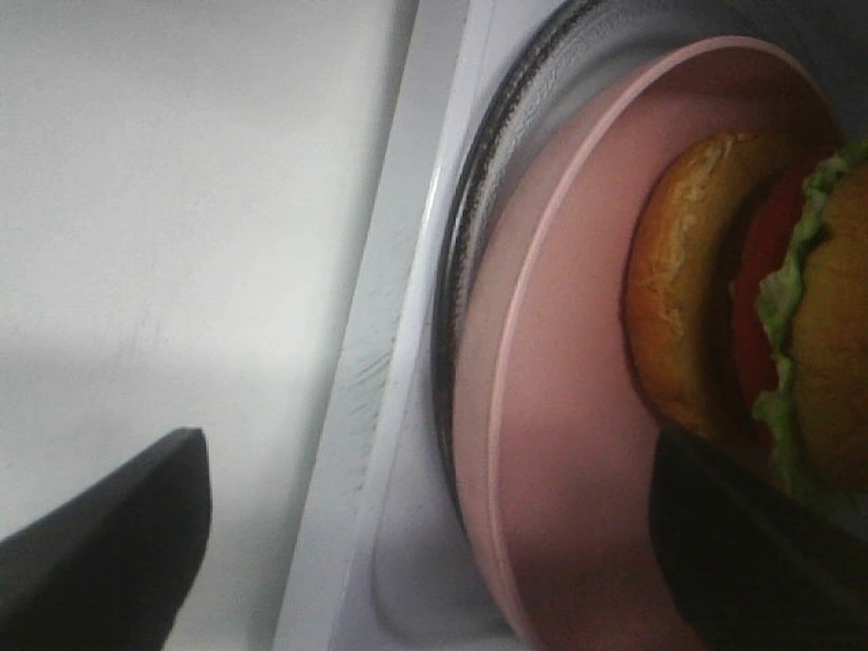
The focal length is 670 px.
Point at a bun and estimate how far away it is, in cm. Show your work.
Position in the image: (688, 217)
Edge pixels: (669, 417), (727, 133)
Span in the image = √((727 − 669)² + (417 − 133)²) = 290 px
True span ≈ 9.1 cm
Depth = focal length × true span ÷ span in the image = 670 × 9.1 ÷ 290 = 21.0 cm
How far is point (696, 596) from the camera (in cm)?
10.5
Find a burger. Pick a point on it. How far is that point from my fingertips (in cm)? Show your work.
Where the fingertips would meet: pixel (435, 475), depth ≈ 12.0 cm
Burger: pixel (746, 292), depth ≈ 18.4 cm
Ahead = object depth − fingertip depth = 18.4 − 12.0 = 6.4 cm
Right of the fingertips ≈ 8.4 cm
Down from the fingertips ≈ -3.3 cm
Total distance = √(ahead² + right² + down²) = √(6.4² + 8.4² + (-3.3)²) = 11.1 cm
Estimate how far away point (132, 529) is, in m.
0.089
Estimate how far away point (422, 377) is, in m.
0.184
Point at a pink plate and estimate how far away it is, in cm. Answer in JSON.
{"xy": [556, 433], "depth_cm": 21.2}
